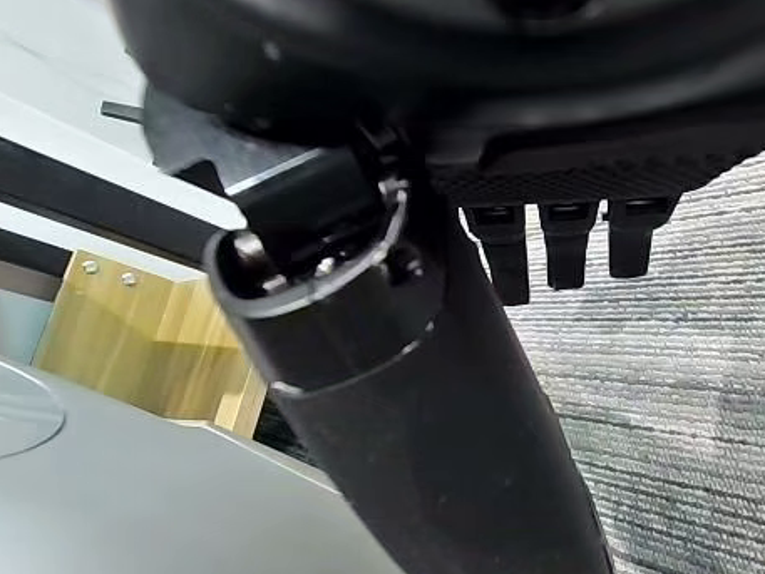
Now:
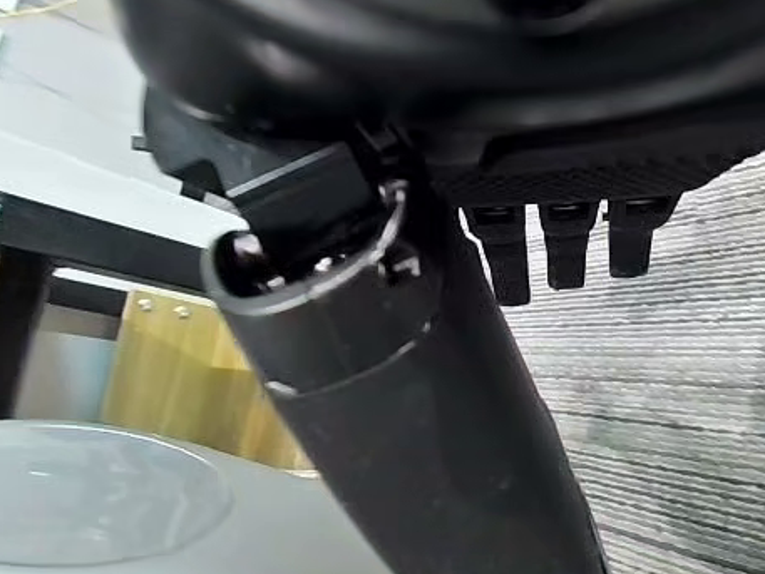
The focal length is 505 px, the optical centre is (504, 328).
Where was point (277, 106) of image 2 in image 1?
on the gripper
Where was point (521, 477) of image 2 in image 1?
on the gripper
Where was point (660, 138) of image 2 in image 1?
on the gripper
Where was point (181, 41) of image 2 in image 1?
on the gripper
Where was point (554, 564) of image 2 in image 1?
on the gripper
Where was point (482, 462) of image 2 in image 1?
on the gripper
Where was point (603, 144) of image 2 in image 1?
on the gripper
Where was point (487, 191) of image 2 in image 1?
on the gripper
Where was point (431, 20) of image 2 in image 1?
on the gripper
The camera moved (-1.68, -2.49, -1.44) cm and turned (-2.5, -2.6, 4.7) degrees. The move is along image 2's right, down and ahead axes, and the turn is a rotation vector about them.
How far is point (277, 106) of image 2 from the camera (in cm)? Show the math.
Same point in image 1: it moves with the camera, so can't triangulate
Estimated depth: about 5.0 cm
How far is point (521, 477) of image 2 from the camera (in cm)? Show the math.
Same point in image 1: it moves with the camera, so can't triangulate
Estimated depth: about 7.5 cm
